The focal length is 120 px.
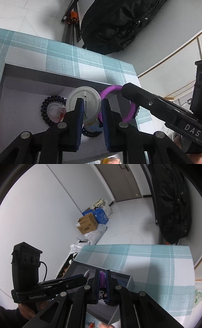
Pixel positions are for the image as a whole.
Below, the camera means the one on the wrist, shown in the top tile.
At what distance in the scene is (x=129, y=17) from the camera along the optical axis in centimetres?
37.2

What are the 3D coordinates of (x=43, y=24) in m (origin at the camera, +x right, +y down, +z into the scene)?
(-0.452, -0.452, 0.792)

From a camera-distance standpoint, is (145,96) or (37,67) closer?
(145,96)

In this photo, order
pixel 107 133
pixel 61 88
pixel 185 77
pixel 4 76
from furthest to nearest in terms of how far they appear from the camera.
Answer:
1. pixel 185 77
2. pixel 61 88
3. pixel 4 76
4. pixel 107 133

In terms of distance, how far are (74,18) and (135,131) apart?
110.7cm

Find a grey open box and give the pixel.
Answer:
[2, 96]

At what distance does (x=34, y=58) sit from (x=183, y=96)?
1.928 meters

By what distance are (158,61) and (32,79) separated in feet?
1.364

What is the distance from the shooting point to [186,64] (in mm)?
499

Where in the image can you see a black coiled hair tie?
[51, 110]

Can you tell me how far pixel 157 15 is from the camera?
404 millimetres

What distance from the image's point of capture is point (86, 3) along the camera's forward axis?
3.164ft

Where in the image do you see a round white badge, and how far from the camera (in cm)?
[83,103], 11.1 cm

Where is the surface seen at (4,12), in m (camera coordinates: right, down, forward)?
(-0.733, -0.524, 0.574)

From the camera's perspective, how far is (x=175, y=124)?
96 mm

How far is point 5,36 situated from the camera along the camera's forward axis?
0.152 m

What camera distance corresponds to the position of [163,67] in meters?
0.457

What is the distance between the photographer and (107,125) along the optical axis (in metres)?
0.081

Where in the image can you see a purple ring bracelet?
(111, 91)

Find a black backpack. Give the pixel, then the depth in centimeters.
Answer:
(123, 13), 36.6 centimeters

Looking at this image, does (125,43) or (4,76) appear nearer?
(4,76)

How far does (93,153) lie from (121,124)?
12.4 cm
